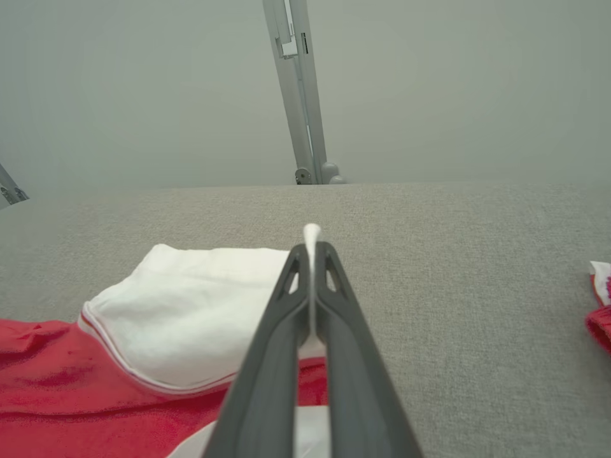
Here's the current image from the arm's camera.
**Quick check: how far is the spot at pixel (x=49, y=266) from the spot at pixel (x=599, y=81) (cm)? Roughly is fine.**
roughly 85 cm

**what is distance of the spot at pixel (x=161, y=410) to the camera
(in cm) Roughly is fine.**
Depth: 18 cm.

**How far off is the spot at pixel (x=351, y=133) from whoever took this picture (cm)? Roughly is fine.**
About 68 cm.

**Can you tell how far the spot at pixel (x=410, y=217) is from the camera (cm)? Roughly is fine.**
It's about 31 cm away.

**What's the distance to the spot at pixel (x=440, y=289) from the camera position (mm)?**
Maybe 232 mm.

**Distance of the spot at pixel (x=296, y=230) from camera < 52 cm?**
yes

